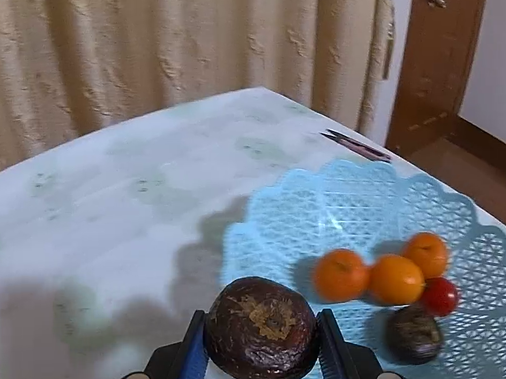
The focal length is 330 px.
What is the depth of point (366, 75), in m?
0.876
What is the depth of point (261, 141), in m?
0.397
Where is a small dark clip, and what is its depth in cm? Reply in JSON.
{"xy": [355, 144], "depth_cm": 39.7}
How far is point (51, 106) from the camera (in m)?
0.531
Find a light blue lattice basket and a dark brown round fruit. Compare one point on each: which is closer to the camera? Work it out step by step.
Light blue lattice basket: pixel (373, 202), depth ≈ 27.3 cm
Dark brown round fruit: pixel (261, 331), depth ≈ 10.2 cm
Compare the depths: 10.2 < 27.3
Closer to the camera: dark brown round fruit
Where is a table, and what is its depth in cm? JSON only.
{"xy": [79, 266], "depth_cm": 25.2}
